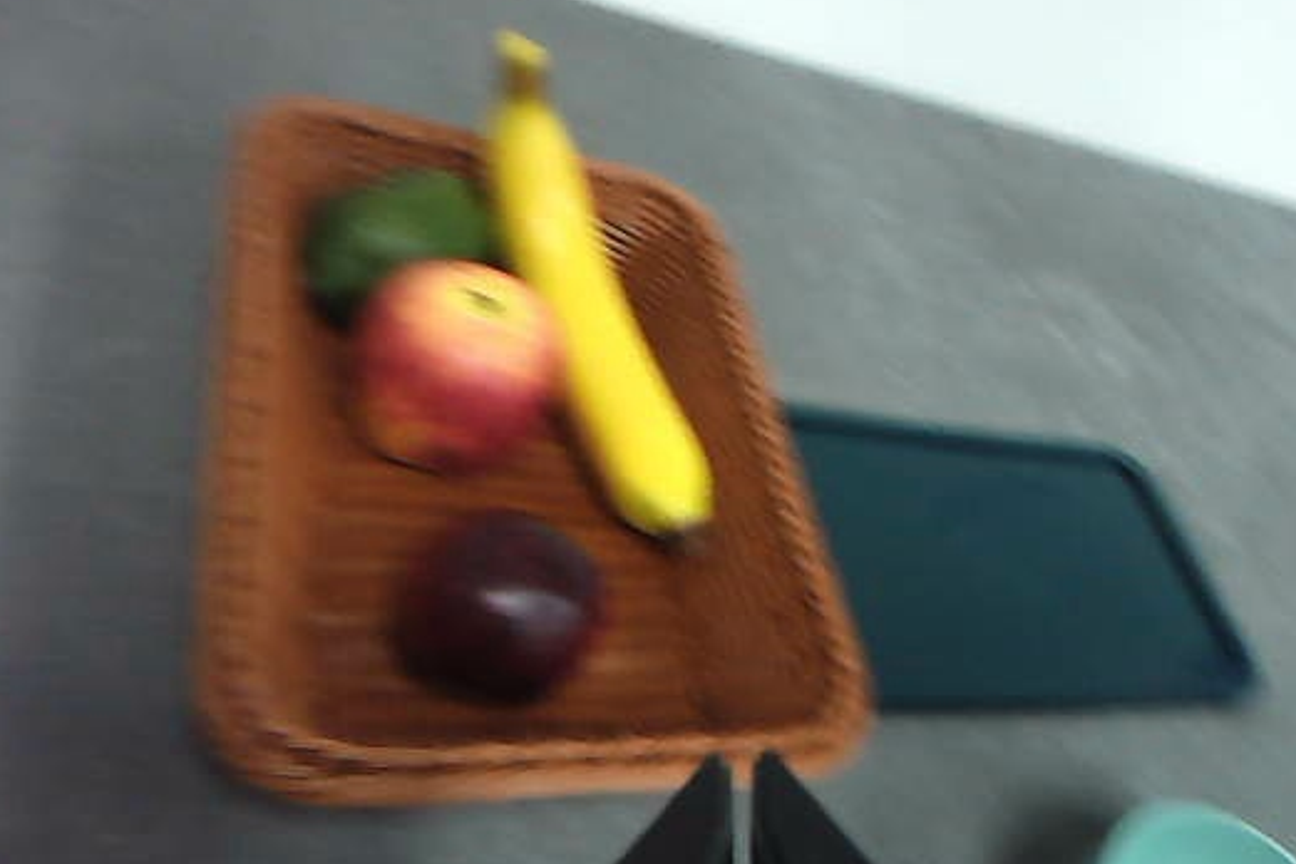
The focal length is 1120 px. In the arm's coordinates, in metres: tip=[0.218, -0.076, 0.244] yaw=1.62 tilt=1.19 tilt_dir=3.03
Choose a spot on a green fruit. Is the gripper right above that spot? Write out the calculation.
Green fruit: pixel (391, 229)
Spot straight below the gripper: below the picture
Offset right in the picture ≈ -0.080 m
Offset up in the picture ≈ 0.297 m
Picture right, in the arm's axes = (cos(yaw), sin(yaw)) = (cos(1.62), sin(1.62)) = (-0.049, 0.999)
Picture up, in the arm's axes = (-sin(yaw), cos(yaw)) = (-0.999, -0.049)
Move = offset right * picture right + offset up * picture up = -0.080 * (-0.049, 0.999) + 0.297 * (-0.999, -0.049) = (-0.293, -0.094) m
Target = tip + move = (0.218, -0.076) + (-0.293, -0.094) = (-0.075, -0.170) m
Length of the move = sqrt((-0.293)^2 + (-0.094)^2) = 0.308 m
Lined up (within 0.02 m)? 0.308 >= 0.02, so no
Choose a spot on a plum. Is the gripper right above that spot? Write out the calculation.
Plum: pixel (505, 609)
Spot straight below the gripper: below the picture
Offset right in the picture ≈ -0.014 m
Offset up in the picture ≈ 0.145 m
Picture right, in the arm's axes = (cos(yaw), sin(yaw)) = (cos(1.62), sin(1.62)) = (-0.049, 0.999)
Picture up, in the arm's axes = (-sin(yaw), cos(yaw)) = (-0.999, -0.049)
Move = offset right * picture right + offset up * picture up = -0.014 * (-0.049, 0.999) + 0.145 * (-0.999, -0.049) = (-0.144, -0.021) m
Target = tip + move = (0.218, -0.076) + (-0.144, -0.021) = (0.074, -0.097) m
Length of the move = sqrt((-0.144)^2 + (-0.021)^2) = 0.146 m
Lined up (within 0.02 m)? 0.146 >= 0.02, so no
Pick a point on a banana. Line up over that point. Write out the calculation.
Banana: pixel (589, 331)
Spot straight below the gripper: below the picture
Offset right in the picture ≈ -0.003 m
Offset up in the picture ≈ 0.288 m
Picture right, in the arm's axes = (cos(yaw), sin(yaw)) = (cos(1.62), sin(1.62)) = (-0.049, 0.999)
Picture up, in the arm's axes = (-sin(yaw), cos(yaw)) = (-0.999, -0.049)
Move = offset right * picture right + offset up * picture up = -0.003 * (-0.049, 0.999) + 0.288 * (-0.999, -0.049) = (-0.288, -0.017) m
Target = tip + move = (0.218, -0.076) + (-0.288, -0.017) = (-0.070, -0.093) m
Length of the move = sqrt((-0.288)^2 + (-0.017)^2) = 0.289 m
Lined up before moving (within 0.02 m)? 0.289 >= 0.02, so no
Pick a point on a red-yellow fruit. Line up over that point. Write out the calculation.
Red-yellow fruit: pixel (448, 366)
Spot straight below the gripper: below the picture
Offset right in the picture ≈ -0.048 m
Offset up in the picture ≈ 0.230 m
Picture right, in the arm's axes = (cos(yaw), sin(yaw)) = (cos(1.62), sin(1.62)) = (-0.049, 0.999)
Picture up, in the arm's axes = (-sin(yaw), cos(yaw)) = (-0.999, -0.049)
Move = offset right * picture right + offset up * picture up = -0.048 * (-0.049, 0.999) + 0.230 * (-0.999, -0.049) = (-0.227, -0.059) m
Target = tip + move = (0.218, -0.076) + (-0.227, -0.059) = (-0.009, -0.135) m
Length of the move = sqrt((-0.227)^2 + (-0.059)^2) = 0.235 m
Lined up before moving (within 0.02 m)? 0.235 >= 0.02, so no
